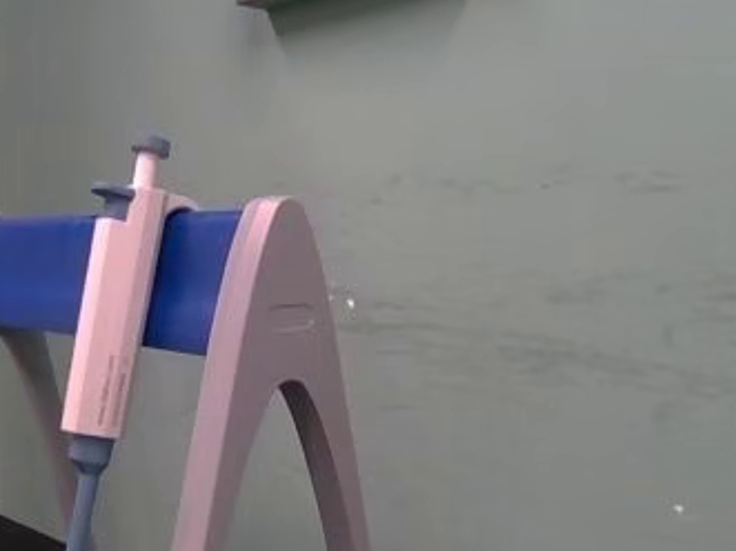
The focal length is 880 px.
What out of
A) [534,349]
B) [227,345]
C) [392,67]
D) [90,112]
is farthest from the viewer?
[90,112]

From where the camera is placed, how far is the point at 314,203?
87.0 centimetres

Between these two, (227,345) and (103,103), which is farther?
(103,103)

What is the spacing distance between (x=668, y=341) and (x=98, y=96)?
2.482ft

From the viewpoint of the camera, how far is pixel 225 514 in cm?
35.9

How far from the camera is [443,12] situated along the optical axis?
0.772 meters

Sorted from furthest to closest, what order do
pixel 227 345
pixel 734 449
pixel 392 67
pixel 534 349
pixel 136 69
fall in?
pixel 136 69 → pixel 392 67 → pixel 534 349 → pixel 734 449 → pixel 227 345

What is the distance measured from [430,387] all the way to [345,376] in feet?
0.323

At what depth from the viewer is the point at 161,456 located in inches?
41.41

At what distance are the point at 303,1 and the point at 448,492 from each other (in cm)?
48.3

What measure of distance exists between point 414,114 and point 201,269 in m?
0.427

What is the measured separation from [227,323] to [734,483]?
427 millimetres

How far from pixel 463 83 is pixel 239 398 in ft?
1.537

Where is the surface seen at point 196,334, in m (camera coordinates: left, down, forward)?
(0.079, 0.027, 0.399)

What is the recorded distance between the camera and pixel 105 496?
1138 millimetres

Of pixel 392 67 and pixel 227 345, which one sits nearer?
pixel 227 345

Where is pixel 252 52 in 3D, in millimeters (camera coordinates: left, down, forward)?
(120, -225, 918)

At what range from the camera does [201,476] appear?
35.9 cm

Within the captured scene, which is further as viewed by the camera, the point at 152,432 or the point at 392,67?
the point at 152,432

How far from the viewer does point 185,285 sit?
0.411m

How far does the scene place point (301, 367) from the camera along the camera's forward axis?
39.0 centimetres

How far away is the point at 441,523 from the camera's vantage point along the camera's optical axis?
78.7 centimetres

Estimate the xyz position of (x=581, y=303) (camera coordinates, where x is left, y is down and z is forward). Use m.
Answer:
(-0.163, 0.023, 0.698)
